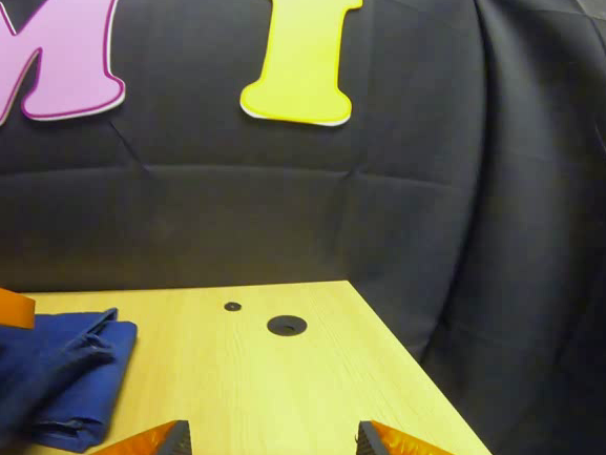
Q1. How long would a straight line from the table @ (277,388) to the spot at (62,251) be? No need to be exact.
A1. Best guess: 16 inches.

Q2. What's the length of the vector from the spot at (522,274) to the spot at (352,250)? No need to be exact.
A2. I'd say 12 inches.

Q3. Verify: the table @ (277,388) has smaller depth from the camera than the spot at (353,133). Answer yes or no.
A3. Yes.

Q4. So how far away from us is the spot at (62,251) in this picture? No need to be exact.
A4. 17 inches from the camera.

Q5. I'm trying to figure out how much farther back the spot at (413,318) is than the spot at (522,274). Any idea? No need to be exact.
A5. 6 inches farther.

